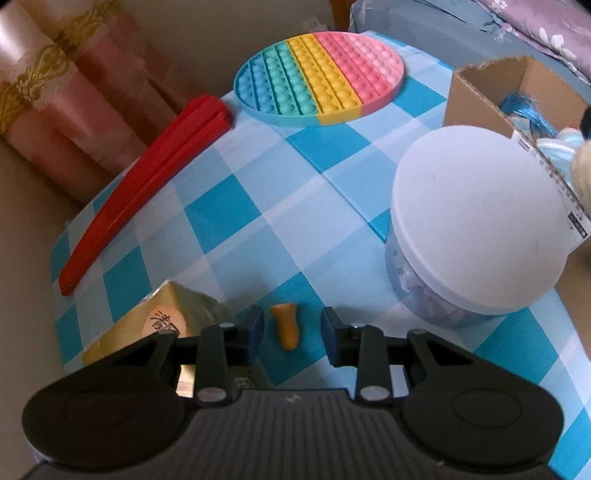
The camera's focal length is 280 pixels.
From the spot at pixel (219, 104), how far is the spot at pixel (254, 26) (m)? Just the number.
0.777
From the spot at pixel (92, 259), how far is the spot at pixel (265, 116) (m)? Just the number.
0.227
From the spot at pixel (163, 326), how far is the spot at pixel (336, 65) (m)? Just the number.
0.290
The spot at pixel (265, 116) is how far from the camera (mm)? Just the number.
241
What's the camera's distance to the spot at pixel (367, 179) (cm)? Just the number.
19.8
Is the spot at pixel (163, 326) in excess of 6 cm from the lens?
yes
